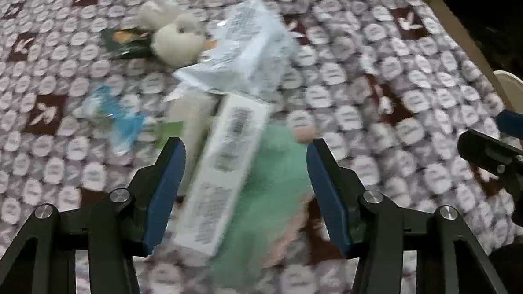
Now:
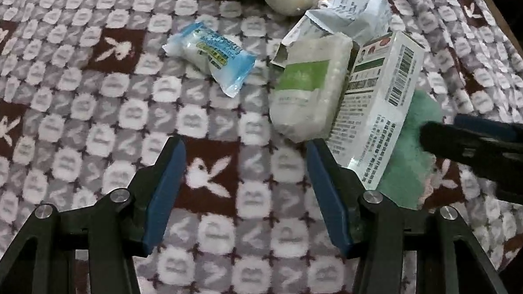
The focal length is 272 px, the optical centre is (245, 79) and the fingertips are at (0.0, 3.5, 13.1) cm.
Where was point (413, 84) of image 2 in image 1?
[252, 146]
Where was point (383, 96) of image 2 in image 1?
[209, 163]
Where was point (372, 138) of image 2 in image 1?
[199, 204]
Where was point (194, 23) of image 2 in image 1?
[102, 86]
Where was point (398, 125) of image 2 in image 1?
[234, 189]
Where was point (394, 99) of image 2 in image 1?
[225, 165]
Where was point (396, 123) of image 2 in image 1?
[232, 187]
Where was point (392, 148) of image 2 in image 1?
[232, 209]
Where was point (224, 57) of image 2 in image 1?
[112, 121]
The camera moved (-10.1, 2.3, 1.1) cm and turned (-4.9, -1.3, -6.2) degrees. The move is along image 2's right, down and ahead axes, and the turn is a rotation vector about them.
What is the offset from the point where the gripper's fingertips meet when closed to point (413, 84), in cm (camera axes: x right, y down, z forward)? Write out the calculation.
Same point in image 1: (252, 146)
Lens distortion: too large to triangulate
Depth: about 14.6 cm
Right of the camera: about 10.5 cm
Down from the camera: about 0.3 cm
Offset = (right, down, depth) - fingertips = (10.5, 0.3, 14.6) - (0.0, 3.5, 13.1) = (10.5, -3.2, 1.5) cm
Would closing now pinch that exact spot? no
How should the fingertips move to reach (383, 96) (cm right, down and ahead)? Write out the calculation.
Same point in image 1: (209, 163)
Lens distortion: too large to triangulate
Depth: about 14.3 cm
Right of the camera: about 8.0 cm
Down from the camera: about 0.9 cm
Offset = (right, down, depth) - fingertips = (8.0, 0.9, 14.3) - (0.0, 3.5, 13.1) = (8.0, -2.6, 1.2) cm
Would closing now pinch that exact spot? no
